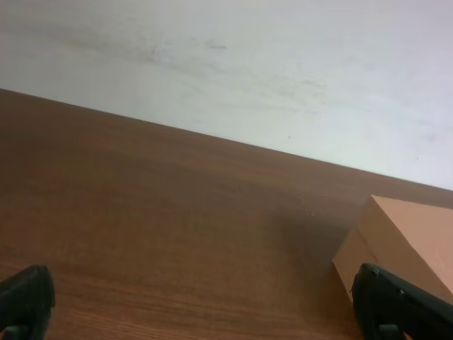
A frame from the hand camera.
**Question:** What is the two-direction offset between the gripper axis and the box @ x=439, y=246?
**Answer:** Move 202 millimeters right and 103 millimeters down.

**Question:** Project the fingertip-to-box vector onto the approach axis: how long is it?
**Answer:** About 139 millimeters, forward only.

